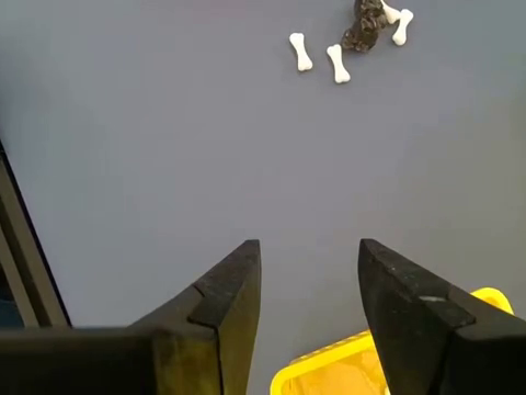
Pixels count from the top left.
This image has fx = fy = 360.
Image-space vertical direction needed to move the small white bone at [296, 37] onto the yellow bin at [338, 371]: up or down? -> down
Toward which side edge of the image should the yellow bin at [338, 371] be moved to line up with the gripper? -> left
Does a forward move of 0.1 metres take the gripper's fingertips past the yellow bin at [338, 371]? Yes or no? -> Yes.
